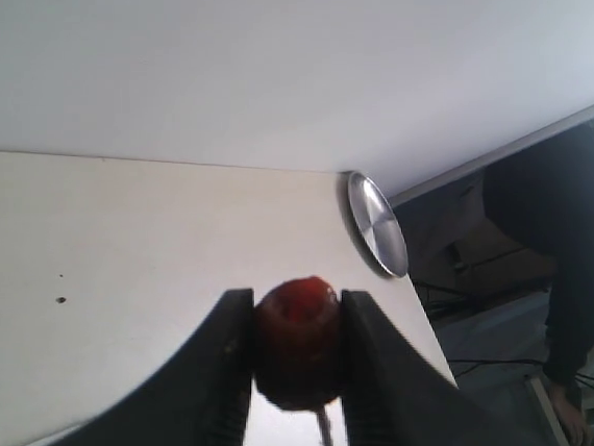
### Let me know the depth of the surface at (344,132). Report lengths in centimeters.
Maybe 65.9 centimeters.

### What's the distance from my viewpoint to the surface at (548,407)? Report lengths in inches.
Around 76.8 inches.

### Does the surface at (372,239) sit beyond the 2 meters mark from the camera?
no

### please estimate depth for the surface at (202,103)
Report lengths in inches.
I'd say 16.2 inches.

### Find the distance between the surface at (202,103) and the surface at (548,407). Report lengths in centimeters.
I'd say 199.2 centimeters.

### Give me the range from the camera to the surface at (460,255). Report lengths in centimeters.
Roughly 342.8 centimeters from the viewpoint.

